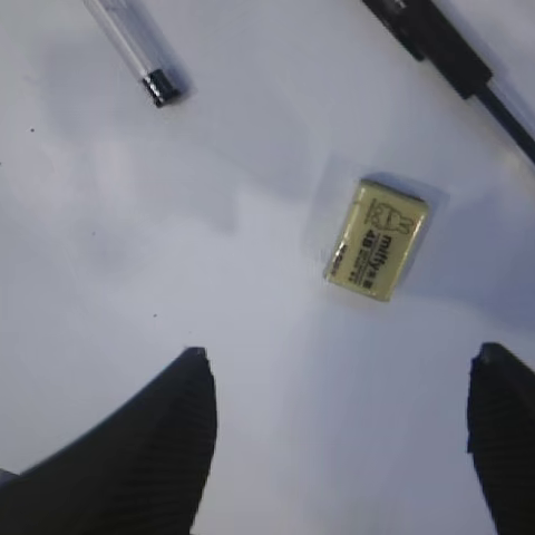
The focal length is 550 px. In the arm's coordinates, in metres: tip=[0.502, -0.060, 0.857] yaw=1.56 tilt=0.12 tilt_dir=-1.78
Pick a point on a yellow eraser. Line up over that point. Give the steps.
Yellow eraser: pixel (387, 217)
Where the gripper would land: (353, 269)
Gap right in the image: about 0.009 m
Gap up in the image: about 0.016 m
Image right, in the arm's axes = (cos(yaw), sin(yaw)) = (cos(1.56), sin(1.56)) = (0.011, 1.000)
Image up, in the arm's axes = (-sin(yaw), cos(yaw)) = (-1.000, 0.011)
Move = gap right * image right + gap up * image up = 0.009 * (0.011, 1.000) + 0.016 * (-1.000, 0.011) = (-0.016, 0.009) m
Goal = tip + move = (0.502, -0.060) + (-0.016, 0.009) = (0.486, -0.051) m
Distance to move = sqrt((-0.016)^2 + 0.009^2) = 0.018 m
Lined up already (within 0.02 m)? 0.018 < 0.02, so yes
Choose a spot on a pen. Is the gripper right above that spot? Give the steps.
Pen: pixel (116, 17)
Where the gripper would land: (353, 269)
Gap right in the image: about -0.071 m
Gap up in the image: about 0.069 m
Image right, in the arm's axes = (cos(yaw), sin(yaw)) = (cos(1.56), sin(1.56)) = (0.011, 1.000)
Image up, in the arm's axes = (-sin(yaw), cos(yaw)) = (-1.000, 0.011)
Move = gap right * image right + gap up * image up = -0.071 * (0.011, 1.000) + 0.069 * (-1.000, 0.011) = (-0.070, -0.070) m
Goal = tip + move = (0.502, -0.060) + (-0.070, -0.070) = (0.432, -0.130) m
Distance to move = sqrt((-0.070)^2 + (-0.070)^2) = 0.099 m
Lined up (within 0.02 m)? 0.099 >= 0.02, so no
